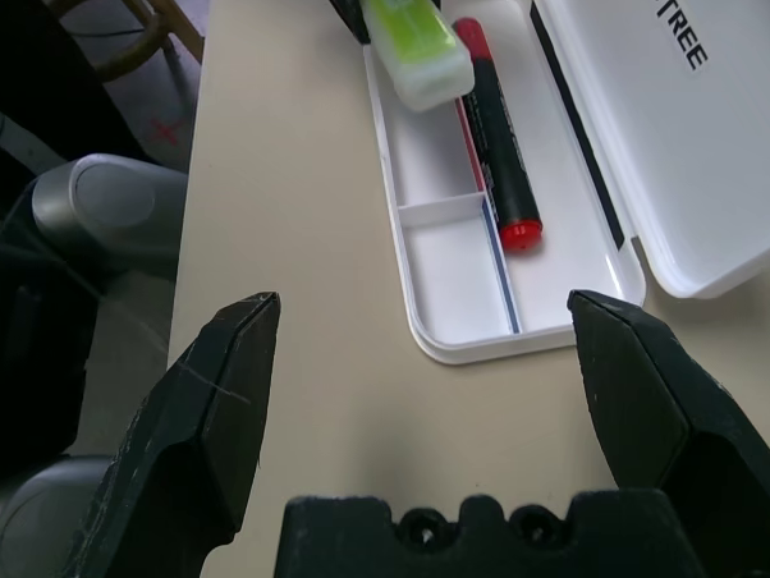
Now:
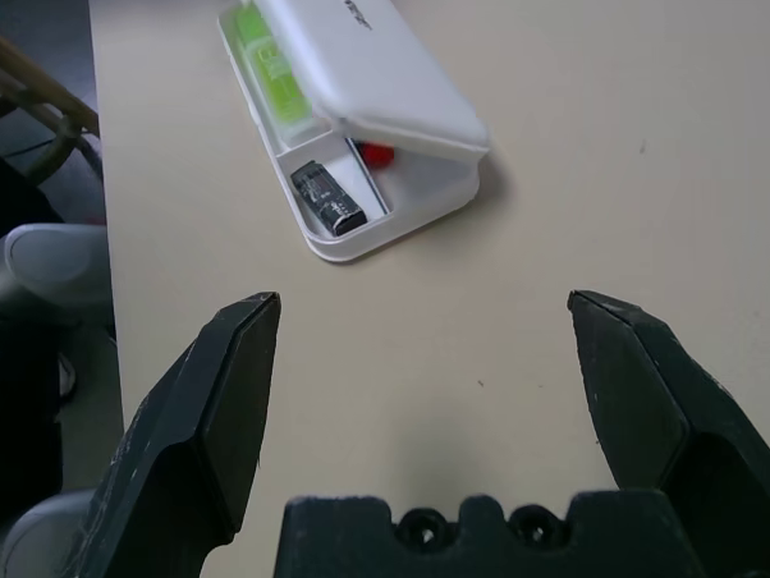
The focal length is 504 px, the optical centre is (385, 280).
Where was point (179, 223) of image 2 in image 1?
[273, 246]
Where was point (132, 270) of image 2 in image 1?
[208, 290]
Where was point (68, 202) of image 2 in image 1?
[136, 104]
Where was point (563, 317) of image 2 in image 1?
hidden
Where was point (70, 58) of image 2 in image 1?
out of view
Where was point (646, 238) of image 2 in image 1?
out of view
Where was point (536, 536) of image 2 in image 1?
on the gripper
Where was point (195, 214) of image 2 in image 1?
[293, 241]
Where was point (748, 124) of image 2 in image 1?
out of view
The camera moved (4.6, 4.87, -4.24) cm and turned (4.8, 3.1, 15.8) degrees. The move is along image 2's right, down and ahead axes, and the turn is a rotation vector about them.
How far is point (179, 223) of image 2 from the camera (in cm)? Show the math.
Same point in image 1: (273, 246)
Lens distortion: small
With the camera's turn undone = (273, 246) rotated by (-4.8, -3.1, -15.8) degrees = (245, 324)
Disparity in y = 324 - 223 = 101 px
Pixels from centre = 324 - 280 = 44 px
Depth = (focal length * move down - pixels from centre * move ahead) / disparity = (504 * 4.87 - 44 * (-4.24)) / 101 = (2454.48 - (-186.56)) / 101 = 2641.04 / 101 = 26.1 cm
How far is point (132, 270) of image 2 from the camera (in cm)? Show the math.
Same point in image 1: (208, 290)
Lens distortion: small
With the camera's turn undone = (208, 290) rotated by (-4.8, -3.1, -15.8) degrees = (191, 386)
Disparity in y = 386 - 270 = 116 px
Pixels from centre = 386 - 280 = 106 px
Depth = (focal length * move down - pixels from centre * move ahead) / disparity = (504 * 4.87 - 106 * (-4.24)) / 116 = (2454.48 - (-449.44)) / 116 = 2903.92 / 116 = 25.0 cm
